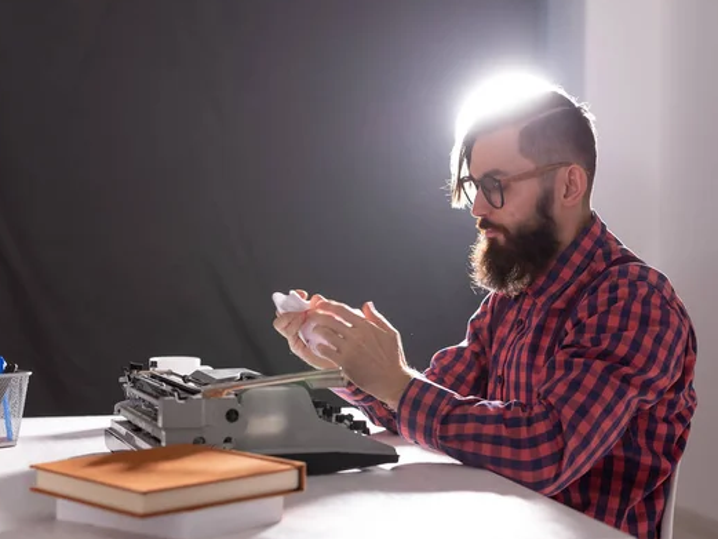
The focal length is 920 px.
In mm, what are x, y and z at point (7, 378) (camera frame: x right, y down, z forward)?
(-514, 159, 1346)

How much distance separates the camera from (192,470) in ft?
2.85

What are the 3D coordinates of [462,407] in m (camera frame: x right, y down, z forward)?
(0.15, 0.20, 1.32)

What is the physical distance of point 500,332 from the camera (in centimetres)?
168

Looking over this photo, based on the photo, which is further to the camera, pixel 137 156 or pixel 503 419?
pixel 137 156

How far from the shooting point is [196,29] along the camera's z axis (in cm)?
301

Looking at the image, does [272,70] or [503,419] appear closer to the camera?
[503,419]

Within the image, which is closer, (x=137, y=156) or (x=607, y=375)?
(x=607, y=375)

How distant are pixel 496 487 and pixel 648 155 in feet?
6.73

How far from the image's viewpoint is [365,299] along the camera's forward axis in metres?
3.19

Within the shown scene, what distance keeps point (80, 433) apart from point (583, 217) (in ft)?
3.12

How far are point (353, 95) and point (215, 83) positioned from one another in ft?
1.55

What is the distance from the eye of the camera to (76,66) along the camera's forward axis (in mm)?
2903

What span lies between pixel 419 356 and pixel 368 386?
6.27 feet

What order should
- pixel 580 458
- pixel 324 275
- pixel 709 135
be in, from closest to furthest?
pixel 580 458, pixel 709 135, pixel 324 275

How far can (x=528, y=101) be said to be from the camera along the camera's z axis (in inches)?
64.8

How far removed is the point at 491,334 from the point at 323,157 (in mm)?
1497

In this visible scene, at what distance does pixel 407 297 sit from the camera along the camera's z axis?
10.5 ft

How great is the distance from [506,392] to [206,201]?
163 cm

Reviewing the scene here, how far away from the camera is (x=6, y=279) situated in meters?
2.86

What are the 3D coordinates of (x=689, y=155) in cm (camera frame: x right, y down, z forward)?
(98, -34, 274)

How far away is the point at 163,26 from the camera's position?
117 inches

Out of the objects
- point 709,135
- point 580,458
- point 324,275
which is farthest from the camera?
point 324,275
